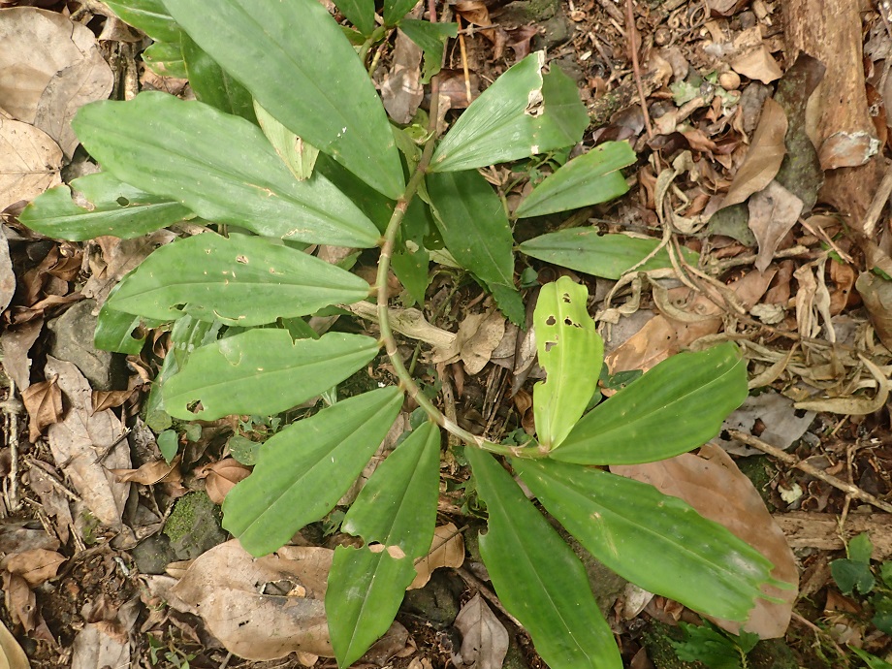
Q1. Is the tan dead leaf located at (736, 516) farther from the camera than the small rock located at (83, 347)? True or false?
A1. False

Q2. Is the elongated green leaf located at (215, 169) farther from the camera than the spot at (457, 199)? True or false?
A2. False

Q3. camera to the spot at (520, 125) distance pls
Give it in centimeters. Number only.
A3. 37.9

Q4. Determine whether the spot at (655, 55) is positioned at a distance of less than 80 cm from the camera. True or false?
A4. True

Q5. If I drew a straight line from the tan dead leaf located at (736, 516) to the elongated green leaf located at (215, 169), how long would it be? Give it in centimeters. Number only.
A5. 37.9

